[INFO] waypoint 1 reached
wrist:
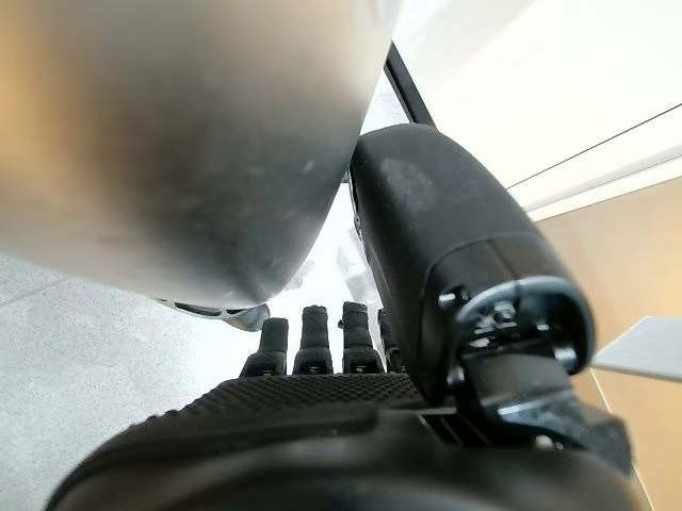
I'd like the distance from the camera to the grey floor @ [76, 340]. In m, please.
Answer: 0.618 m.
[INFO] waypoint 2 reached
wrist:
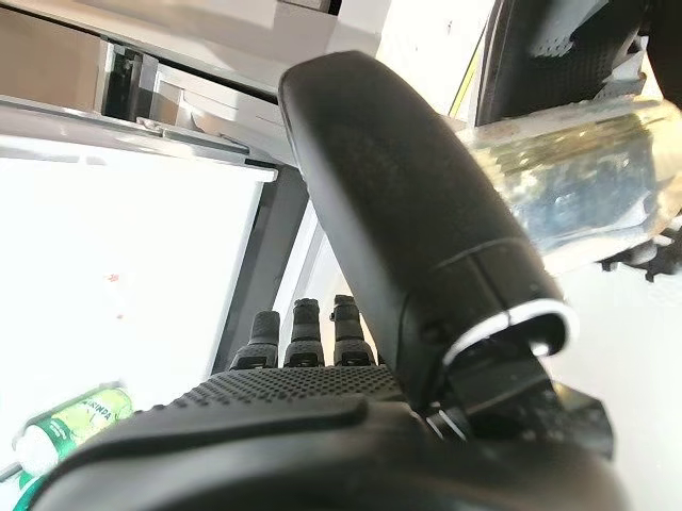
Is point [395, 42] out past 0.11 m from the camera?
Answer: Yes.
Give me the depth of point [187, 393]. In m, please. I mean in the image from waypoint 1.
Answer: 0.643 m.
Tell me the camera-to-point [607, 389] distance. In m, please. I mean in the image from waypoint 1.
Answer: 0.620 m.
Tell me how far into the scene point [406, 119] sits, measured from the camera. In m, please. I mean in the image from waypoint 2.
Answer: 0.068 m.
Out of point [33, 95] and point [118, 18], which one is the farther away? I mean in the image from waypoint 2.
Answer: Point [33, 95].
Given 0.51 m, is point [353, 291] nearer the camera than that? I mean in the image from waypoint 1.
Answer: No.
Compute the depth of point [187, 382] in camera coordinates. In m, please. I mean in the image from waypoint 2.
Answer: 0.495 m.
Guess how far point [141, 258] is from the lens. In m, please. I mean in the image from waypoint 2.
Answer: 0.440 m.
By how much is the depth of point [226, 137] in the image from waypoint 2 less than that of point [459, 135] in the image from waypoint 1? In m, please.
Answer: 0.280 m.
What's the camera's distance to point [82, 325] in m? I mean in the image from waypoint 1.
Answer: 0.624 m.
